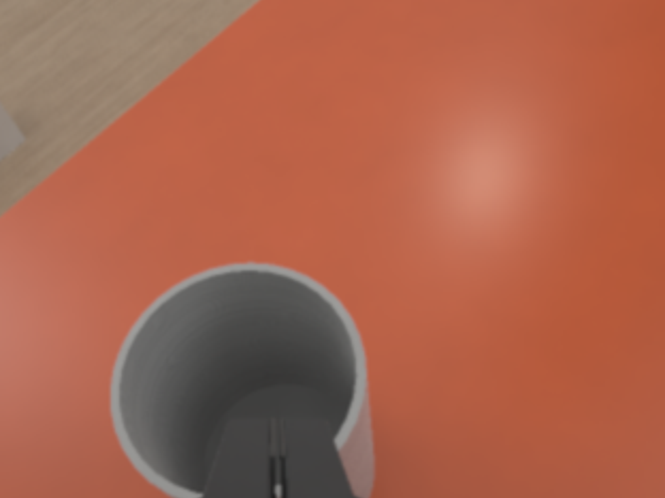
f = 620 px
Please tell me the depth of the mug at pixel (239,371) as seen from the camera. -> 283 mm
Need depth of the spot at pixel (226,318) from the camera. -> 244 mm
Judging by depth only, is the spot at pixel (582,111) nearer to the viewer than the spot at pixel (380,479)? -> no
How long would a straight line from the spot at pixel (582,111) to the mug at pixel (239,371) be? -> 267 mm
